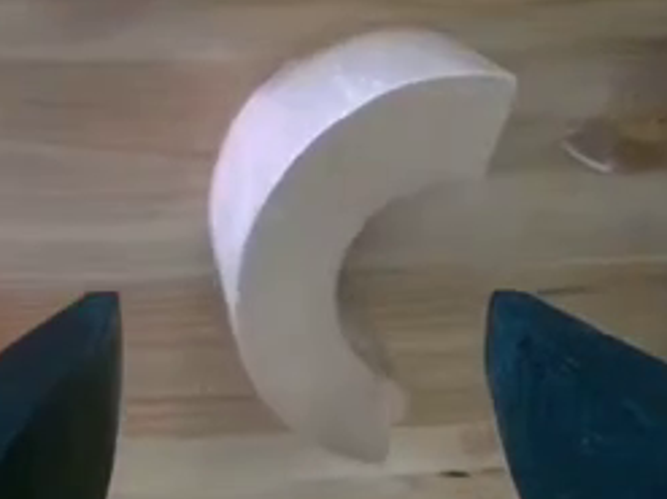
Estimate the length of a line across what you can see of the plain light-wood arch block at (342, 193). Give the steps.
True size: about 6.2 cm
Edge pixels: (267, 403), (401, 30)
Size in pixels = sqrt((401 - 267)^2 + (403 - 30)^2) = 396 px
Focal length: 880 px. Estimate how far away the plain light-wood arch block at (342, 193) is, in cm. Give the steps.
Depth = focal length * true size / size in pixels = 880 * 6.2 / 396 = 13.8 cm
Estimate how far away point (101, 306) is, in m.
0.101
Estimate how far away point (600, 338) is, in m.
0.091
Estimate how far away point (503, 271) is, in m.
0.156
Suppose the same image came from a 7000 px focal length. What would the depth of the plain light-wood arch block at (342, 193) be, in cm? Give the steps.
Depth = focal length * true size / size in pixels = 7000 * 6.2 / 396 = 109.6 cm
